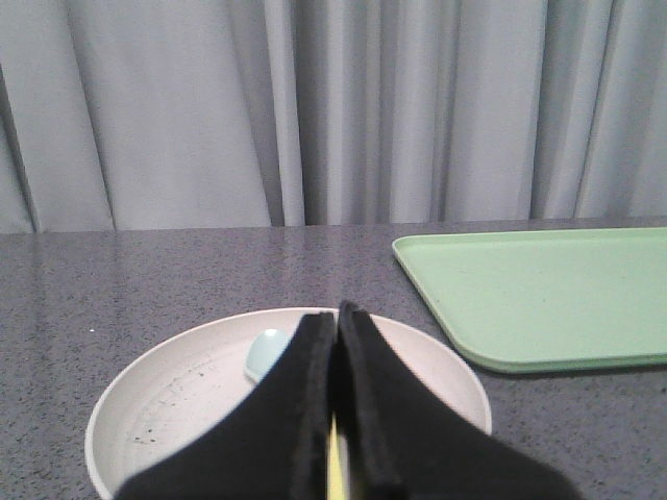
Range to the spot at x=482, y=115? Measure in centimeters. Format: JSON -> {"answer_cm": 64.7}
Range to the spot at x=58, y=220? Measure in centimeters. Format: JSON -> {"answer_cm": 62.8}
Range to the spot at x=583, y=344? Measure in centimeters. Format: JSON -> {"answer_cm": 36.4}
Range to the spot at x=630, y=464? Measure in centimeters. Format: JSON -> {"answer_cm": 25.6}
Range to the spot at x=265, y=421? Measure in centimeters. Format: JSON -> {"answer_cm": 7.1}
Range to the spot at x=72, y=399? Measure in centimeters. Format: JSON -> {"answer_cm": 31.0}
